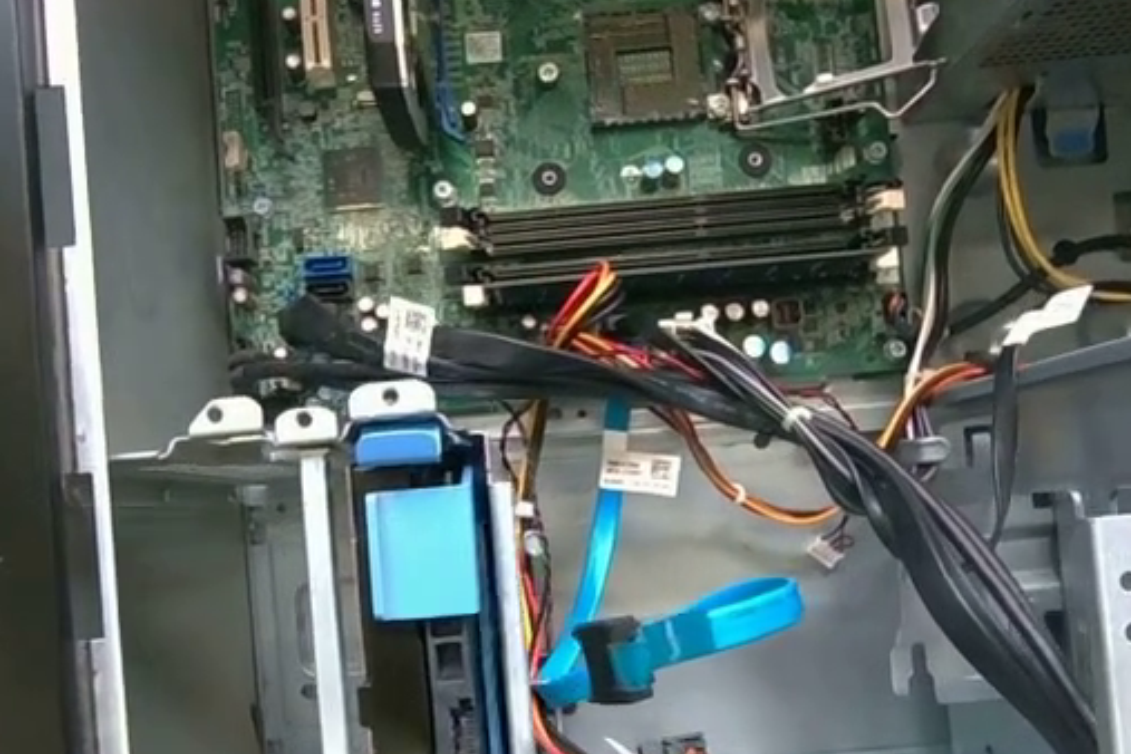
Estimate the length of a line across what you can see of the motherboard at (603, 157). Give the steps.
True span ≈ 24.3 cm
Edge pixels: (221, 157), (893, 157)
Apparent span = 893 - 221 = 672 px
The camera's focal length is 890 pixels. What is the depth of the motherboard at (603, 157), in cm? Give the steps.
Depth = focal length * true span / apparent span = 890 * 24.3 / 672 = 32.2 cm
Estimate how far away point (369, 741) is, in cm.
18.3
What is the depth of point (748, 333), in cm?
31.4
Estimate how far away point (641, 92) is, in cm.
32.0
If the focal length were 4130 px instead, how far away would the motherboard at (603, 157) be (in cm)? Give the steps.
Depth = focal length * true span / apparent span = 4130 * 24.3 / 672 = 149.3 cm
